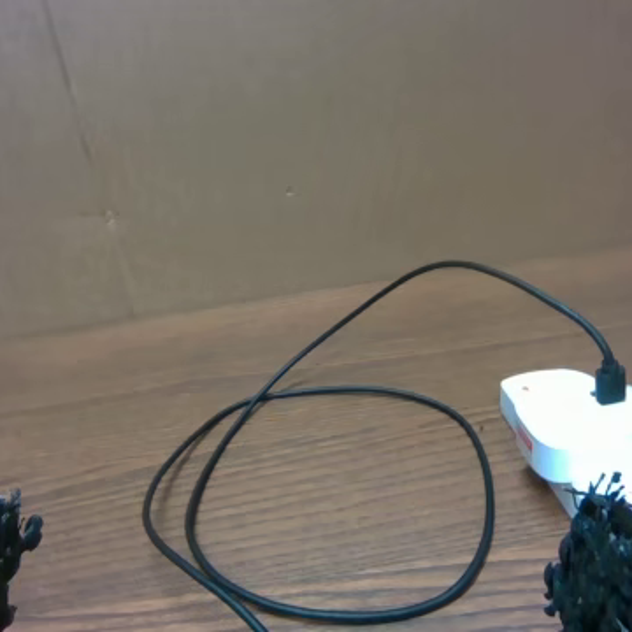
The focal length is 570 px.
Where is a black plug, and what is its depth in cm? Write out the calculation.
Pixel: (611, 371)
Opposite edges: (610, 359), (610, 402)
Apparent size = 402 - 359 = 43 px
Real size: about 2.4 cm
Depth = focal length * real size / apparent size = 570 * 2.4 / 43 = 31.8 cm
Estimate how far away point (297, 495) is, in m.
0.368
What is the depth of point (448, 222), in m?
0.604
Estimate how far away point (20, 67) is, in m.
0.540
